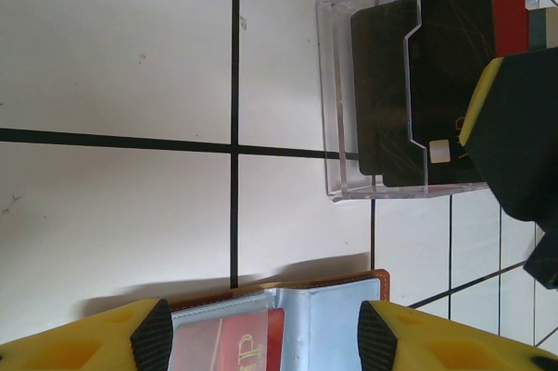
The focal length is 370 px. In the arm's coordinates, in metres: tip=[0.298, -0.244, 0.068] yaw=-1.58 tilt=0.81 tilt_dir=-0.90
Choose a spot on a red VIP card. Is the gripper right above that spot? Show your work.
Red VIP card: at (509, 12)
Spot straight below the gripper: (164, 274)
Offset right in the picture: about 0.171 m
Offset up in the picture: about 0.130 m
Picture right, in the arm's axes = (cos(yaw), sin(yaw)) = (cos(-1.58), sin(-1.58)) = (-0.009, -1.000)
Picture up, in the arm's axes = (-sin(yaw), cos(yaw)) = (1.000, -0.009)
Move = offset right * picture right + offset up * picture up = 0.171 * (-0.009, -1.000) + 0.130 * (1.000, -0.009) = (0.128, -0.172) m
New position = tip + move = (0.298, -0.244) + (0.128, -0.172) = (0.426, -0.416) m
Length of the move = sqrt(0.128^2 + (-0.172)^2) = 0.214 m
Lined up (within 0.02 m)? 0.214 >= 0.02, so no
